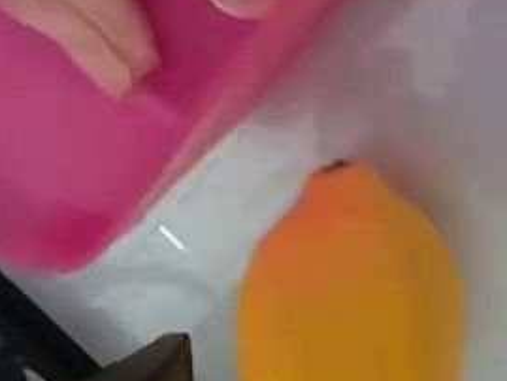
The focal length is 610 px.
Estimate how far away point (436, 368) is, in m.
0.118
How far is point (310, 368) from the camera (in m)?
0.119
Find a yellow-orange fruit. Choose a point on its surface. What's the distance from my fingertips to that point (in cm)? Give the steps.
Where the fingertips would meet: pixel (359, 370), depth ≈ 11.0 cm
Yellow-orange fruit: pixel (351, 336), depth ≈ 11.5 cm
Forward = object depth − fingertip depth = 11.5 − 11.0 = 0.5 cm
Right of the fingertips ≈ -0.1 cm
Down from the fingertips ≈ -0.5 cm
Distance = √(forward² + right² + down²) = √(0.5² + (-0.1)² + (-0.5)²) = 0.7 cm
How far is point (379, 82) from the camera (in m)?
0.140
